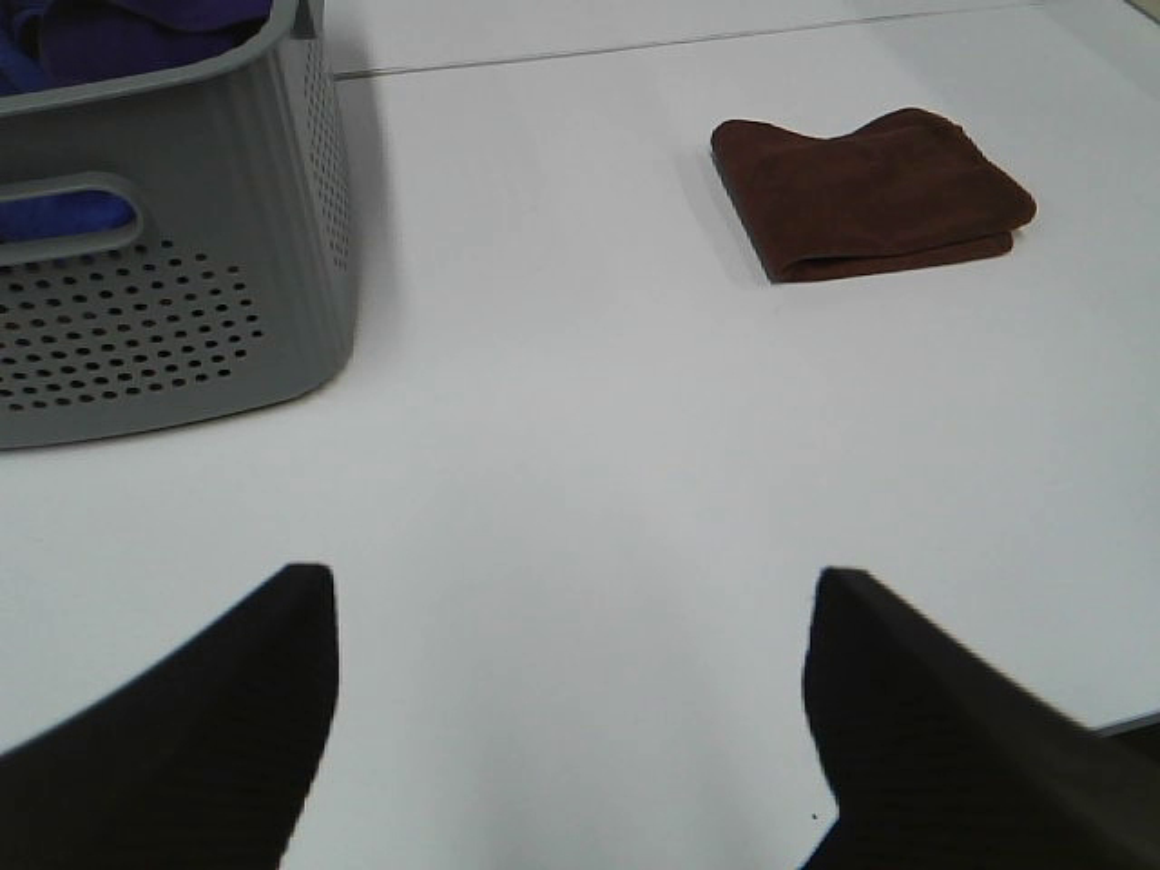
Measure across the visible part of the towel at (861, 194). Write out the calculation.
Physical size ≈ 17.7 cm
Edge pixels: (733, 204), (1016, 184)
Size in pixels = √((1016 - 733)² + (204 - 184)²) = 284 px
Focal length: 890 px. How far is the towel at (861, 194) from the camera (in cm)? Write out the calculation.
Depth = focal length × physical size / size in pixels = 890 × 17.7 / 284 = 55.5 cm
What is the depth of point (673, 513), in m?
0.426
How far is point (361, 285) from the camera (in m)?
0.528
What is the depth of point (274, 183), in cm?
37.0
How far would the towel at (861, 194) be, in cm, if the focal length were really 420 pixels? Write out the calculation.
Depth = focal length × physical size / size in pixels = 420 × 17.7 / 284 = 26.2 cm
